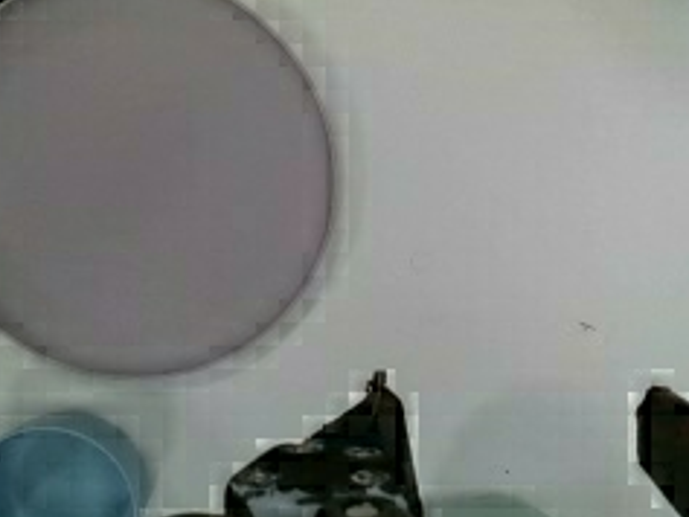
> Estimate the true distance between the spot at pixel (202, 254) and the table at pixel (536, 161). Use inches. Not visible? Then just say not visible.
7.7 inches
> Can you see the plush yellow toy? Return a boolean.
false
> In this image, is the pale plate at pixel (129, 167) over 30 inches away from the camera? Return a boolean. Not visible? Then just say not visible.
false
